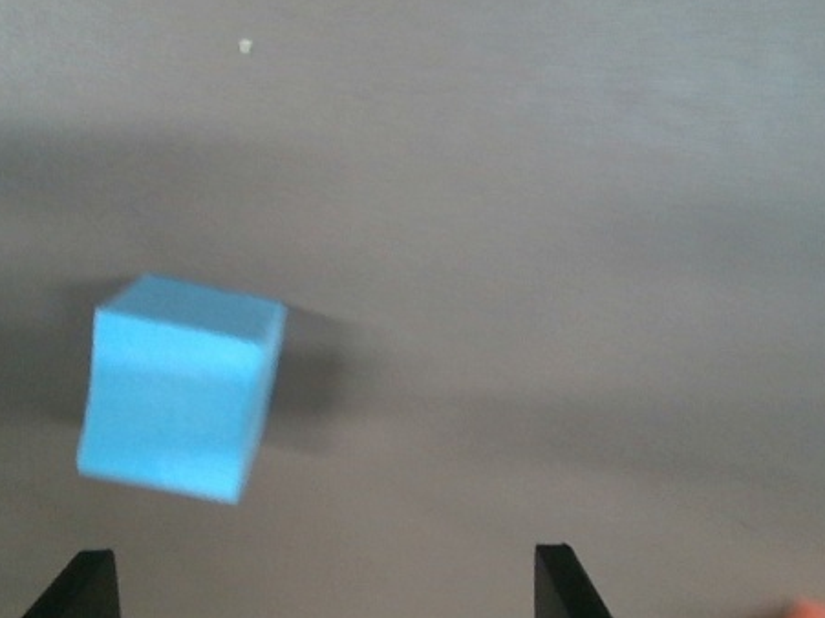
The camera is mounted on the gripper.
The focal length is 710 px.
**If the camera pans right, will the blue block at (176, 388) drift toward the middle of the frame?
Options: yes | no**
no

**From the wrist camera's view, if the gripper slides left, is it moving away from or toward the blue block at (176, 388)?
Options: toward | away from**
toward

